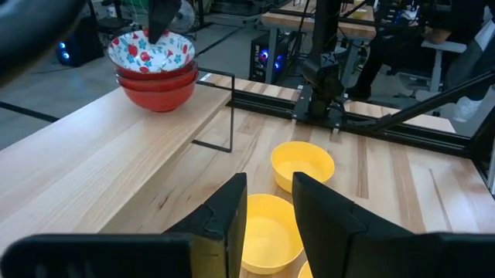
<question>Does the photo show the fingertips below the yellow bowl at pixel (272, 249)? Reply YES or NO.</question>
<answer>NO</answer>
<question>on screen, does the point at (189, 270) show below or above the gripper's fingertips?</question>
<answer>below</answer>
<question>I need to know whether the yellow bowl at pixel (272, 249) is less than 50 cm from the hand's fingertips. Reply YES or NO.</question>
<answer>YES</answer>
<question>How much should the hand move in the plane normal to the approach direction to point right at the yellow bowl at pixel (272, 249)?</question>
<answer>right by 2.4 cm / down by 22.3 cm</answer>
